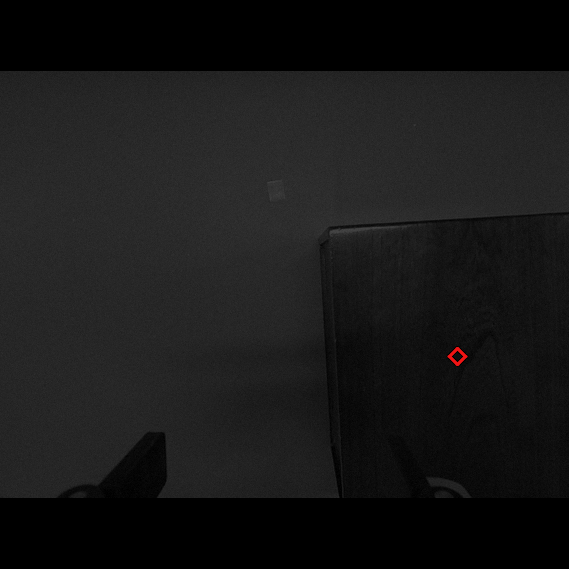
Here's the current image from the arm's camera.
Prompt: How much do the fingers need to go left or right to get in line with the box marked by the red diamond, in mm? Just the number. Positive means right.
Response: 173

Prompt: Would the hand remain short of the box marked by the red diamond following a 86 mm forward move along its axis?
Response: Yes

